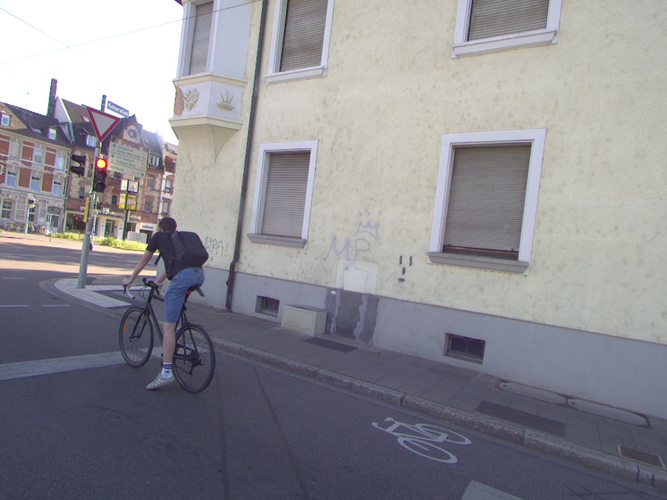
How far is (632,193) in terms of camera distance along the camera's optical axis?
18.2 ft

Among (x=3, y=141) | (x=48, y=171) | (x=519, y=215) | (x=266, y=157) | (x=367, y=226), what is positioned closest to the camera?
(x=519, y=215)

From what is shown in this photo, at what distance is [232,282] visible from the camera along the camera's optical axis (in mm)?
8891

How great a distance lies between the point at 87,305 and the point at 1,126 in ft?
178

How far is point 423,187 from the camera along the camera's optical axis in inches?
274

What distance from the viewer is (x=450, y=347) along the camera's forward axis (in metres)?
6.70

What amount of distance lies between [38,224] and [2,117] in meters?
12.4

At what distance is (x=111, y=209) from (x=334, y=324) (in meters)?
60.0

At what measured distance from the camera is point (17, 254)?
16.8 metres

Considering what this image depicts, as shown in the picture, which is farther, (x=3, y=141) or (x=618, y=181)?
(x=3, y=141)

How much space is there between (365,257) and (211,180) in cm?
444

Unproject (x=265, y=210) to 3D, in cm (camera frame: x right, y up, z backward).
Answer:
(-149, 82, -899)

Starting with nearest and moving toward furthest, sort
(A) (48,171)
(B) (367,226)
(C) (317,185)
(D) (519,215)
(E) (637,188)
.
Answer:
(E) (637,188), (D) (519,215), (B) (367,226), (C) (317,185), (A) (48,171)

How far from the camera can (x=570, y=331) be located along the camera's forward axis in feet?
18.6

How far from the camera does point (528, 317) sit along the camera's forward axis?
19.8 feet

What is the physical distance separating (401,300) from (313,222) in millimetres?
2332

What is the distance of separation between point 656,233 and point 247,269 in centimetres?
703

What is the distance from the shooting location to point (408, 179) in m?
7.13

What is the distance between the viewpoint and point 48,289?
9650mm

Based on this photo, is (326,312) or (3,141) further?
(3,141)

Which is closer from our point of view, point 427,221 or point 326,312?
point 427,221

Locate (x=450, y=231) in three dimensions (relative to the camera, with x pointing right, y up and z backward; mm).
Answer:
(1956, 303, -6893)

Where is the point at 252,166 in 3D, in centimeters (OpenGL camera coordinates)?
(-177, 176, -905)
